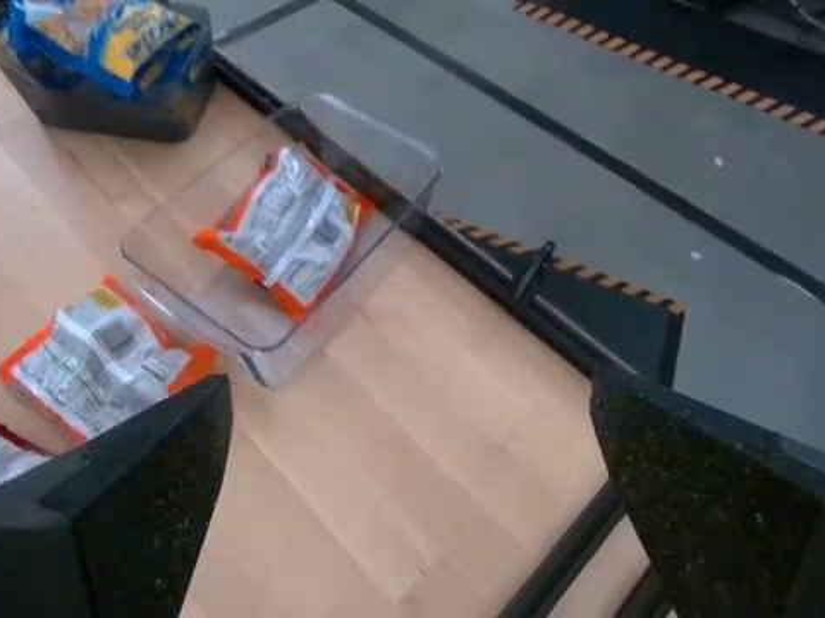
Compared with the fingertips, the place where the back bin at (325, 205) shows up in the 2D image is higher.
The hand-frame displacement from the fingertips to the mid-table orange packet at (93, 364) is 8.7 inches left, 5.4 inches down and 11.6 inches forward.
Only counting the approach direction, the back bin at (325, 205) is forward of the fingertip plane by 16.1 inches.
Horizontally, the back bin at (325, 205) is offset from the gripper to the left.
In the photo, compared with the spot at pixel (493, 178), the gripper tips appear lower.
